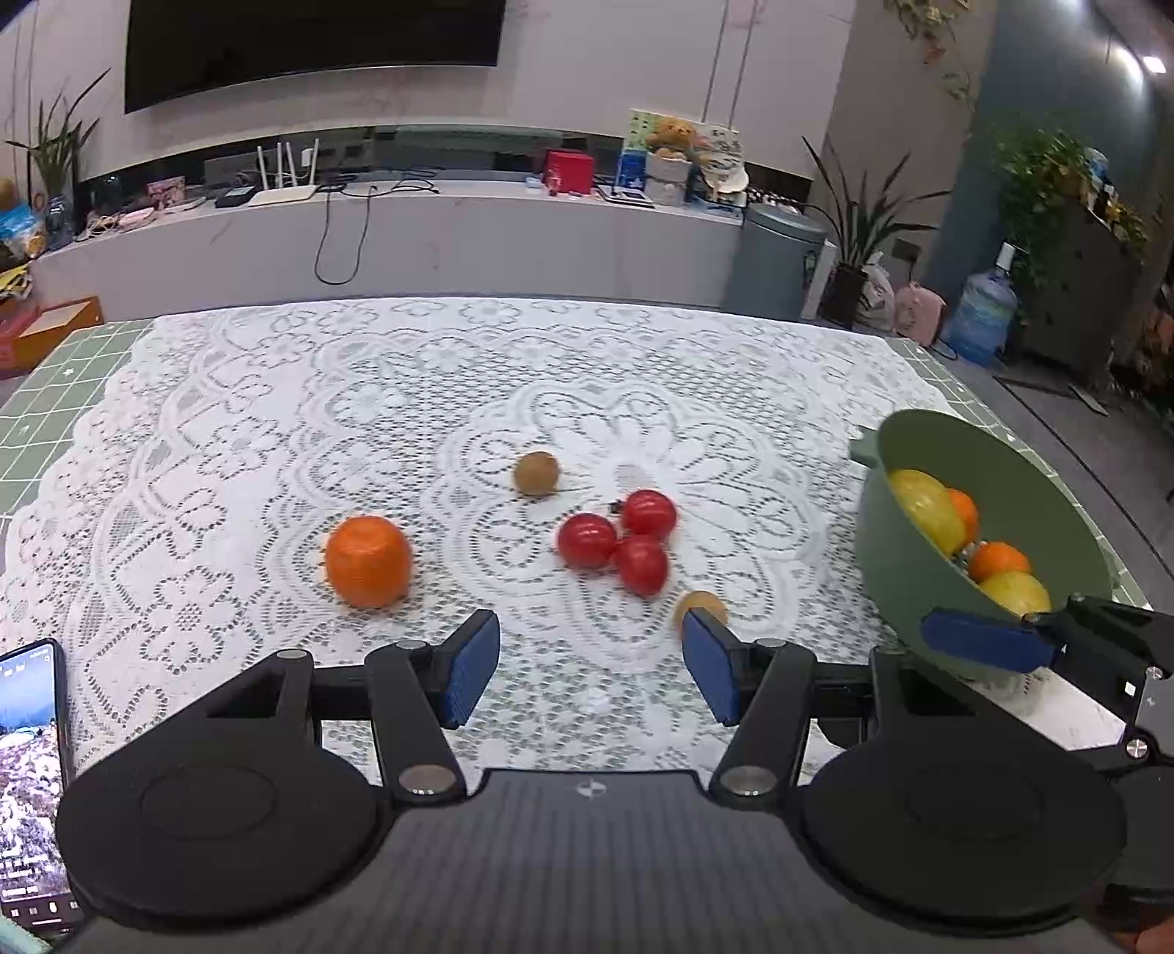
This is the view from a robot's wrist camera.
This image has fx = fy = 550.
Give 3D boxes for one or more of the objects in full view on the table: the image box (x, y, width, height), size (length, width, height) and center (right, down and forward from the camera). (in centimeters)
- red tomato: [614, 534, 55, 63], [2.6, 2.3, 2.5], [2.7, 4.9, 27.8] cm
- red tomato: [556, 513, 62, 56], [2.7, 2.4, 2.4], [0.0, 3.8, 28.5] cm
- small brown ball: [514, 451, 46, 46], [2.4, 1.5, 2.2], [-3.0, 0.2, 32.3] cm

